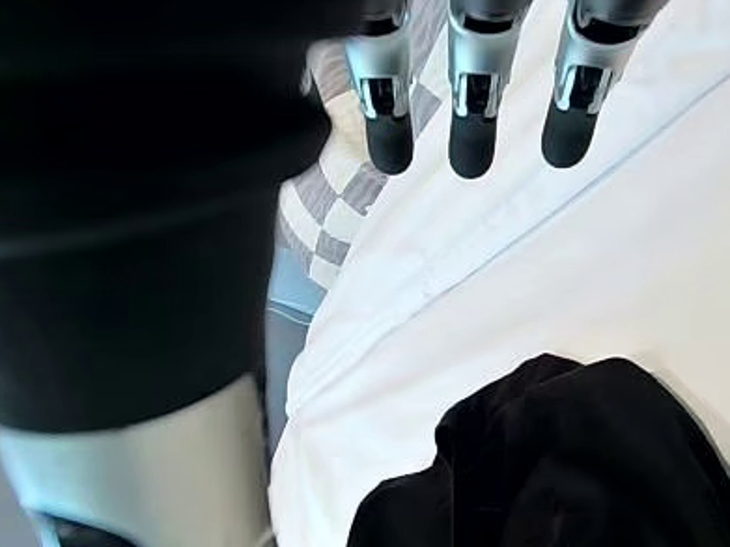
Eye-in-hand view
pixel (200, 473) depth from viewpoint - 2.6 inches
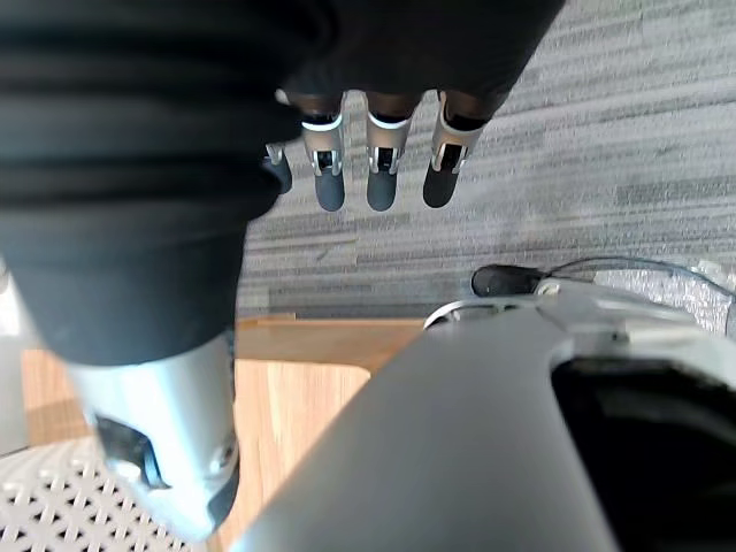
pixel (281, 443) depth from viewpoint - 10.0 inches
